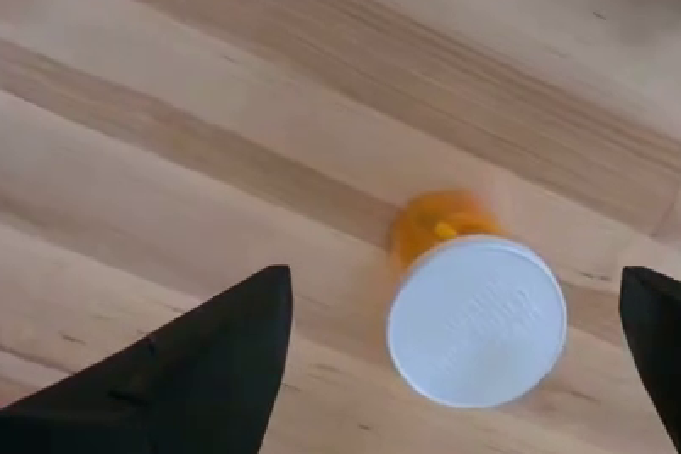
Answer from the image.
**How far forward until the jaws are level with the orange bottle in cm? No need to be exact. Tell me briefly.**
2 cm along the approach axis.

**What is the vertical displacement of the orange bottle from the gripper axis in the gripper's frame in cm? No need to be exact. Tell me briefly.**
It's 2 cm down.

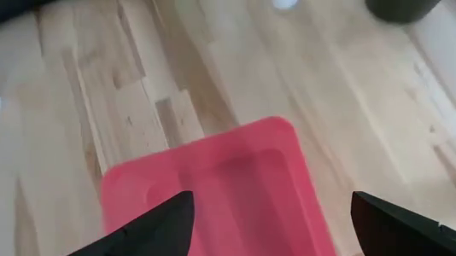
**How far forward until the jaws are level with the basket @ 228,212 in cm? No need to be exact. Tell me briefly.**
16 cm along the approach axis.

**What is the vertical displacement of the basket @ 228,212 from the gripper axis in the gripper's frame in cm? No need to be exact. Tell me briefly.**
It's 11 cm down.

